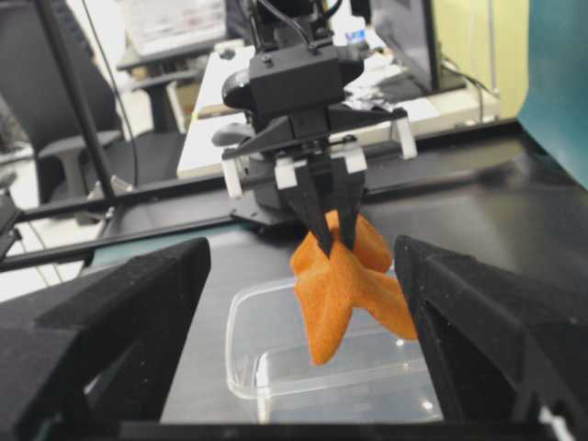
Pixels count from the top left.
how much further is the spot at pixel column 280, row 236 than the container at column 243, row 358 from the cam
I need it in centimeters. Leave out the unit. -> 22.1
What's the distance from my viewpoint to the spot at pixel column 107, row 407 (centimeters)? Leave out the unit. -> 11.5
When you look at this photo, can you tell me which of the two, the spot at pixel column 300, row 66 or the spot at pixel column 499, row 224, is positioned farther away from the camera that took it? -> spot at pixel column 499, row 224
